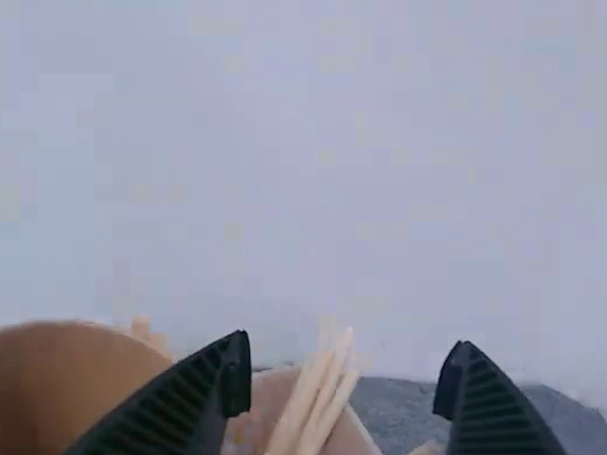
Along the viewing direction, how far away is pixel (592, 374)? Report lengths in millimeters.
about 571 mm

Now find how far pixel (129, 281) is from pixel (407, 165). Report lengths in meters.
about 0.259 m

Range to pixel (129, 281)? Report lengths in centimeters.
about 45.2 cm

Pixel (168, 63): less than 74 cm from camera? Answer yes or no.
yes

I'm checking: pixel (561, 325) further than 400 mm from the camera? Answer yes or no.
yes

